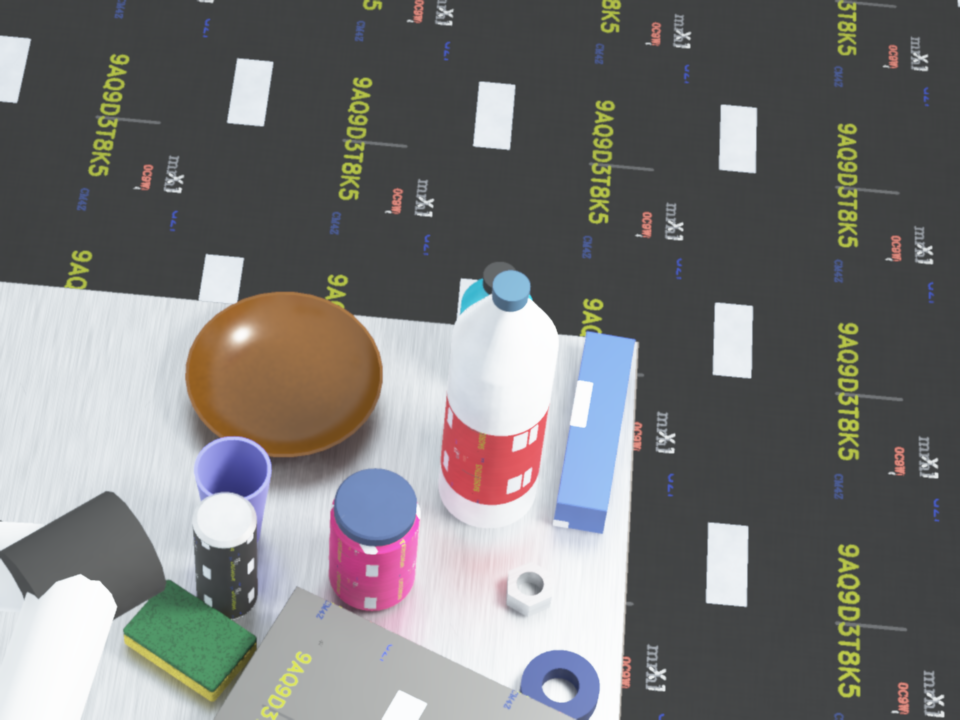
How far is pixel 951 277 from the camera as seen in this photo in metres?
3.67

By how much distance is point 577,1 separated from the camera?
390.1cm

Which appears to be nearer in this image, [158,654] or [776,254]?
[158,654]

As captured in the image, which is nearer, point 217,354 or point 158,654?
point 158,654

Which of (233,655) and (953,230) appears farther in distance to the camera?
(953,230)

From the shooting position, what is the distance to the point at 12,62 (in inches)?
148.65

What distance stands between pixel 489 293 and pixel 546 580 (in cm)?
25.5

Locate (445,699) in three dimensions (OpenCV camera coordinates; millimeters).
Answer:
(-29, 282, 2247)

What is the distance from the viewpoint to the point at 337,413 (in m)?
2.45

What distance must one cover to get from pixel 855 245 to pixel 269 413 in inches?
56.59

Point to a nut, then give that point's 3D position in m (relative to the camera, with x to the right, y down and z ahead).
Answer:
[533,577], at (0.047, 0.190, 2.365)

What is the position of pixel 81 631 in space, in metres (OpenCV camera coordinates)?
(-0.278, 0.189, 1.888)

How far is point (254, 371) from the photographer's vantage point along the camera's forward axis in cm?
247.4

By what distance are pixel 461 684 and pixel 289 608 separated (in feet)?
0.53

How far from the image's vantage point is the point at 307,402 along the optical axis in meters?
2.46

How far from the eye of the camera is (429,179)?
12.159ft

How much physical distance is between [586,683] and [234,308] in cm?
48.5

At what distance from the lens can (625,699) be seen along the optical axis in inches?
129.32
